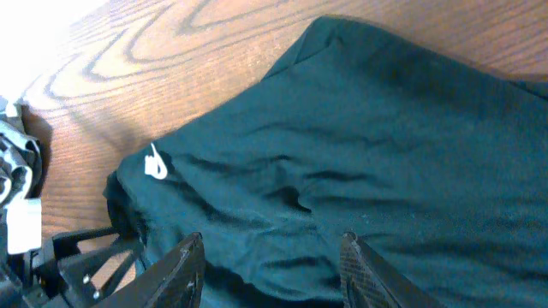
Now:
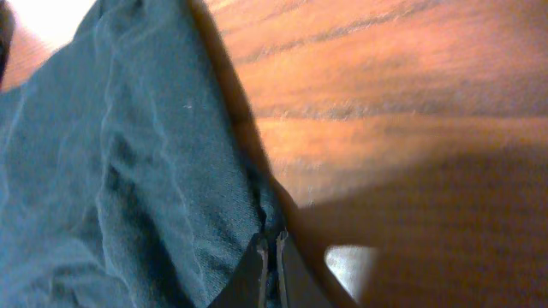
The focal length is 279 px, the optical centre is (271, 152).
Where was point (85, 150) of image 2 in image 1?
[165, 214]
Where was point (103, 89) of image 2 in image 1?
[171, 181]
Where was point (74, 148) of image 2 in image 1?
[156, 214]
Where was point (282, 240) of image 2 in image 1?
on the gripper
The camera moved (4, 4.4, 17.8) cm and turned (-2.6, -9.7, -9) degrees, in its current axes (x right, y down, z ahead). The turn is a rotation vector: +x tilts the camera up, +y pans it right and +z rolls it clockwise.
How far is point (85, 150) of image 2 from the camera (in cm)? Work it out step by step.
Same point in image 1: (165, 214)
Lens distortion: small
Without the rotation = (165, 214) rotated by (2.6, 9.7, 9) degrees = (210, 185)
Disparity in x = 210 - 85 = 125 px
Pixels from centre = 210 - 271 = -61 px
Depth = (focal length * move right - pixels from centre * move ahead) / disparity = (279 * 4 - (-61) * 17.8) / 125 = (1116 - (-1085.8)) / 125 = 2201.8 / 125 = 17.6 cm
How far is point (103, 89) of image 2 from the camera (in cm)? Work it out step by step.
Same point in image 1: (171, 181)
Lens distortion: small
Without the rotation = (171, 181) rotated by (2.6, 9.7, 9) degrees = (220, 156)
Disparity in x = 220 - 103 = 117 px
Pixels from centre = 220 - 271 = -51 px
Depth = (focal length * move right - pixels from centre * move ahead) / disparity = (279 * 4 - (-51) * 17.8) / 117 = (1116 - (-907.8)) / 117 = 2023.8 / 117 = 17.3 cm
